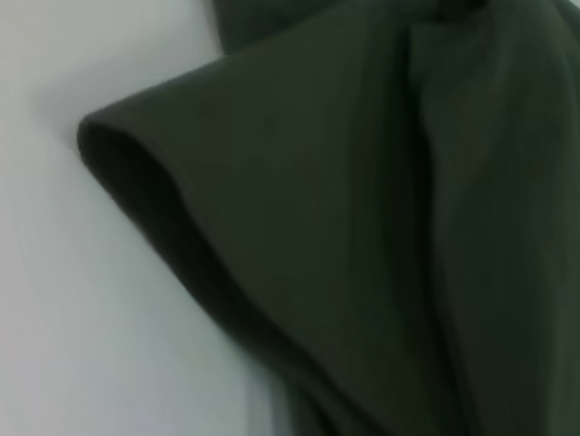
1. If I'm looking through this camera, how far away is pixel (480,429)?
~22.8 cm
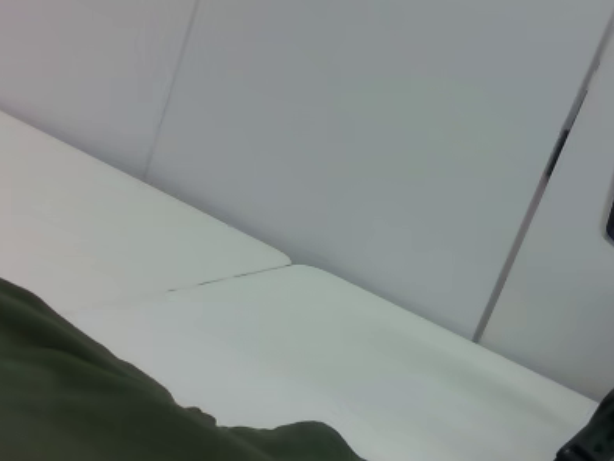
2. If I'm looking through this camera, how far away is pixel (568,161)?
~75.6 cm
